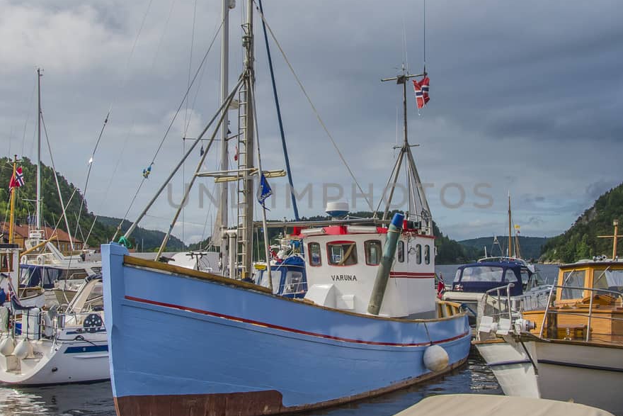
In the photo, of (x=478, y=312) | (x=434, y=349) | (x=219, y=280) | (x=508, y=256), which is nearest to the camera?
(x=219, y=280)

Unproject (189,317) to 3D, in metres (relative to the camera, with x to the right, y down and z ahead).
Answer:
(-2.05, 1.84, 10.77)

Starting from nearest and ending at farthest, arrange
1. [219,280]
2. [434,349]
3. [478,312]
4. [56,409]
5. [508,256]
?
[219,280] → [56,409] → [434,349] → [478,312] → [508,256]

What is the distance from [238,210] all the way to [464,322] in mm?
8832

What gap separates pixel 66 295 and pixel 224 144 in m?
14.8

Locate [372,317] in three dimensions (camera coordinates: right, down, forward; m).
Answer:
(1.35, 2.40, 13.86)

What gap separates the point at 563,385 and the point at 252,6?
11.1m

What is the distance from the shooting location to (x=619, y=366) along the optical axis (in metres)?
9.89

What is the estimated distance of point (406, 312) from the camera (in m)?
16.7

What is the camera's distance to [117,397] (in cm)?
1077

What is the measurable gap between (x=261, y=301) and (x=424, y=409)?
21.5ft

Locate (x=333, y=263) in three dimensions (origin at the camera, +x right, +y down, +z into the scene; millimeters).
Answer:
(582, 1425, 16141)

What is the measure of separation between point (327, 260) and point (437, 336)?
391 centimetres

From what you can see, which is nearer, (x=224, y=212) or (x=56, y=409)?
(x=56, y=409)

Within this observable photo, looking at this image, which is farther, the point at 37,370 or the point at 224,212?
the point at 224,212

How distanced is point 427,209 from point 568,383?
12190mm

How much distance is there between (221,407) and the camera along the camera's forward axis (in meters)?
11.5

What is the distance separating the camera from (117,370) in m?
10.6

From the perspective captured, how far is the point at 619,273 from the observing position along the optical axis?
1290 cm

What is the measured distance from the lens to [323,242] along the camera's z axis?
16118 millimetres

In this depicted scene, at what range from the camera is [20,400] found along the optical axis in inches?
581

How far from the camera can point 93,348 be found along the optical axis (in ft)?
54.8

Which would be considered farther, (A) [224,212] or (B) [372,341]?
(A) [224,212]
